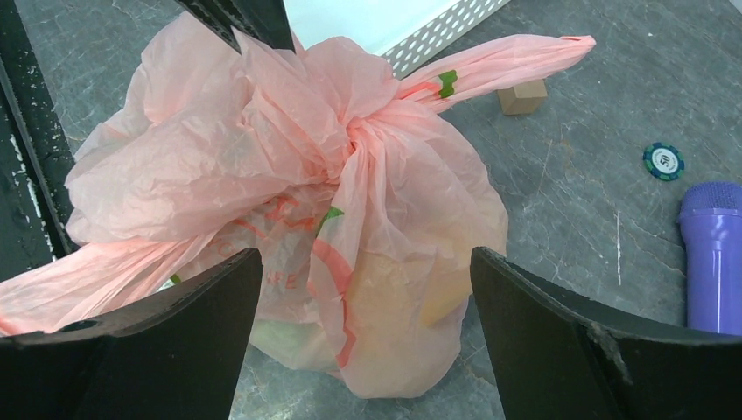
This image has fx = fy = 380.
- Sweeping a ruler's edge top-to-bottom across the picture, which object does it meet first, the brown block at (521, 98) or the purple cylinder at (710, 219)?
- the brown block
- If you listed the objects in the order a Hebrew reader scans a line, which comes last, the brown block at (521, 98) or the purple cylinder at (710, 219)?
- the brown block
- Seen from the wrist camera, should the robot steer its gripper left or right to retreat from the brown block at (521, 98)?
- left
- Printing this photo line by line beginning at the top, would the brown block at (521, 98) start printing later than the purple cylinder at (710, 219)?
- no
